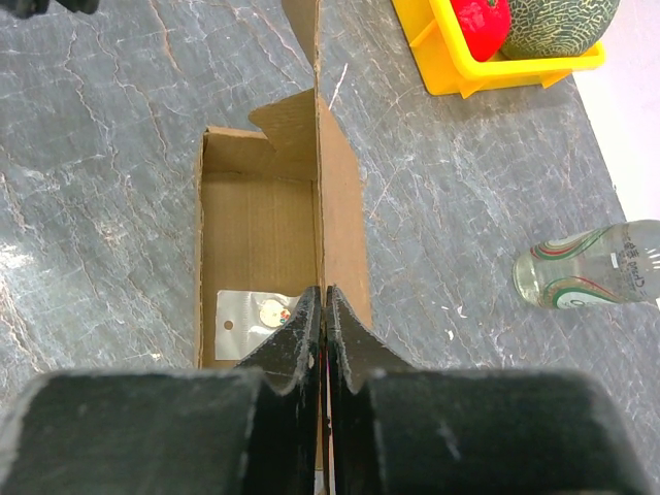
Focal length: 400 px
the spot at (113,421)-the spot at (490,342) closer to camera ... the spot at (113,421)
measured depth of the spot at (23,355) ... 8.3 in
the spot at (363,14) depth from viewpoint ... 15.1 in
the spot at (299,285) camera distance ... 11.5 in
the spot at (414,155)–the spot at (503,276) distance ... 5.8 in
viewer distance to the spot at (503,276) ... 15.4 in
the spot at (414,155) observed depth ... 14.6 in
